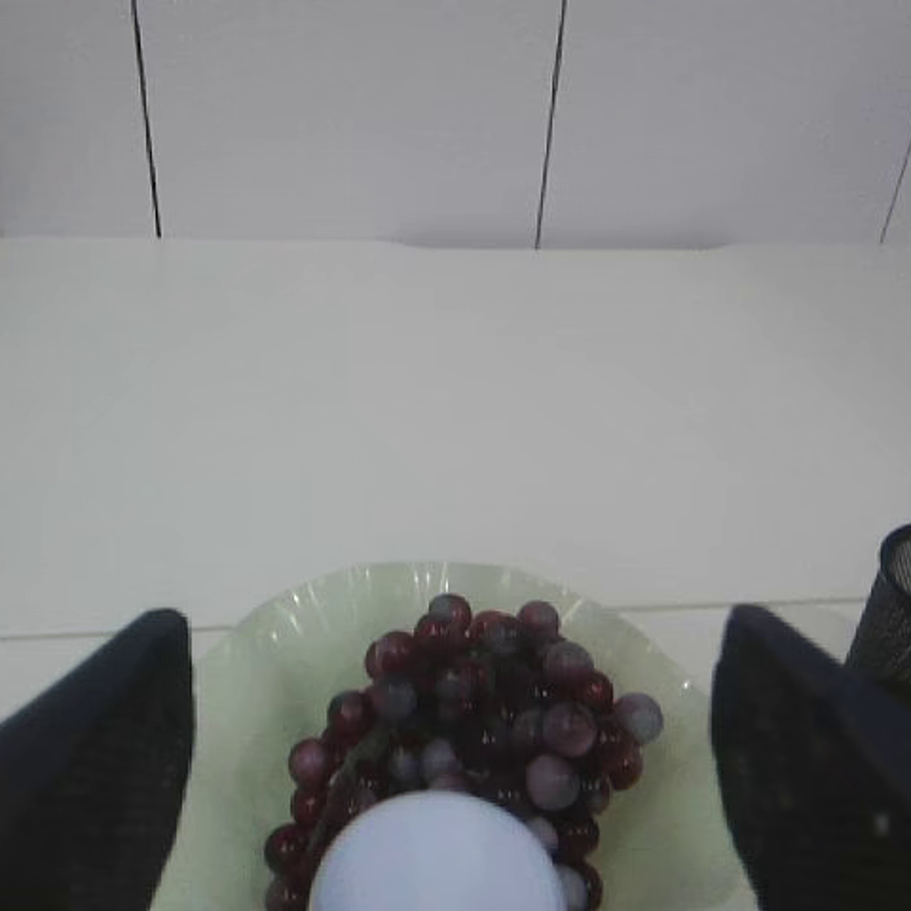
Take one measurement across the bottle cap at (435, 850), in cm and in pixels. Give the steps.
True span ≈ 3.5 cm
Opposite edges: (327, 850), (545, 850)
Apparent span = 545 - 327 = 218 px
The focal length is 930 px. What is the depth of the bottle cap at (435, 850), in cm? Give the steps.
Depth = focal length * true span / apparent span = 930 * 3.5 / 218 = 14.9 cm
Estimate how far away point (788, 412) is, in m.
0.703
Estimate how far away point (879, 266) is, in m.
0.987
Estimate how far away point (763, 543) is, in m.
0.562
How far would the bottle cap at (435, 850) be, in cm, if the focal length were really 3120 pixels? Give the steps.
Depth = focal length * true span / apparent span = 3120 * 3.5 / 218 = 50.1 cm
